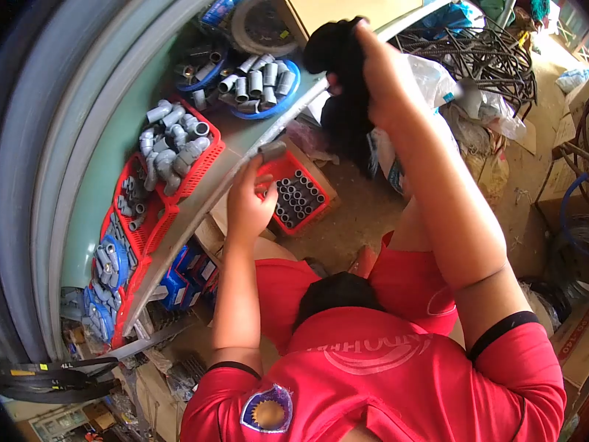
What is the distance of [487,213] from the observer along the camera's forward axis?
0.659ft

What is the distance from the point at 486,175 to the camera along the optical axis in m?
0.766

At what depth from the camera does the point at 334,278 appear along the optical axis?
0.476 m

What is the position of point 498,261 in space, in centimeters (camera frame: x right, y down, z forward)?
(26.5, 5.1, 20.1)

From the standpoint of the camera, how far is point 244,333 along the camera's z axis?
36.6cm

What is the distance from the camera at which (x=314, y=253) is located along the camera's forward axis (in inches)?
43.78

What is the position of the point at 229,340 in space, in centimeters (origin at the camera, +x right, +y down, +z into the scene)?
(-11.9, 21.3, 35.5)

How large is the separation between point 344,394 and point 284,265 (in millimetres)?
374

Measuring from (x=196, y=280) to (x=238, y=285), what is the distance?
0.696 metres

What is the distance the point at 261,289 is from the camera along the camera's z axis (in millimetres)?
495

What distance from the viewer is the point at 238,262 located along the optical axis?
15.03 inches

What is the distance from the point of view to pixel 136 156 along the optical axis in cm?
54.9

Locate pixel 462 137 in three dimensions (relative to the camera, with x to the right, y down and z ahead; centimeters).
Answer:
(78.4, -39.9, 79.6)

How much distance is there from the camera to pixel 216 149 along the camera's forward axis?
1.552 ft
